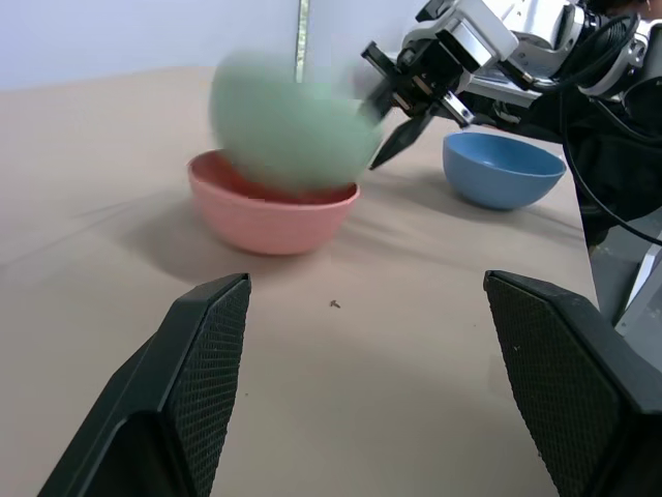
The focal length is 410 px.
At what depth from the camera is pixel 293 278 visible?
27.3 cm

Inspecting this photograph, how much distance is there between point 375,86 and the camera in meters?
0.34

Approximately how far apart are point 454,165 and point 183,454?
405mm

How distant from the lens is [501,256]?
0.33 m

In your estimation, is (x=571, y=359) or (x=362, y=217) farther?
(x=362, y=217)

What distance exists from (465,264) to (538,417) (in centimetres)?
24.9

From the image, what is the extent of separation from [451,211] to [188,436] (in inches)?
14.15

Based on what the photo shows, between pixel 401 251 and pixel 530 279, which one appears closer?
pixel 530 279

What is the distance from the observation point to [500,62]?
0.32 meters

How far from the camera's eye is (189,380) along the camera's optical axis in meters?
0.06

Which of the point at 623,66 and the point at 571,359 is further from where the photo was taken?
the point at 623,66

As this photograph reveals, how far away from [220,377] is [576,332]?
6.3 centimetres

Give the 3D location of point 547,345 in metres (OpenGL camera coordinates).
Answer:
(0.039, -0.017, -0.073)

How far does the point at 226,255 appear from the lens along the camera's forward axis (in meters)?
0.29

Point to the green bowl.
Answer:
(291, 129)

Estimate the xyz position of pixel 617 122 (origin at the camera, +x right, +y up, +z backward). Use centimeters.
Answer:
(28.0, 12.5, -39.4)

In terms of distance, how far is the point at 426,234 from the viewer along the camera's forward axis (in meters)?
0.35

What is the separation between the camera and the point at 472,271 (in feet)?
1.01
